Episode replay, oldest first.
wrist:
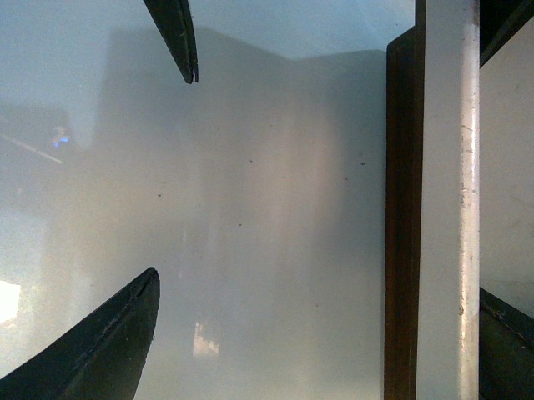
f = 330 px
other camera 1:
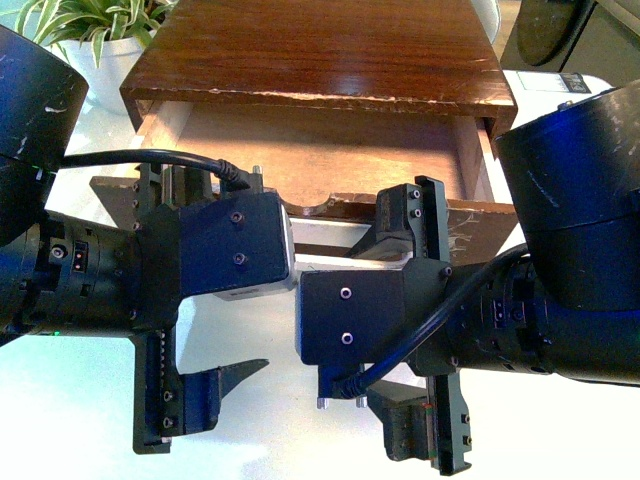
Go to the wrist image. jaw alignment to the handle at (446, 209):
Right by 36 millimetres / up by 28 millimetres.
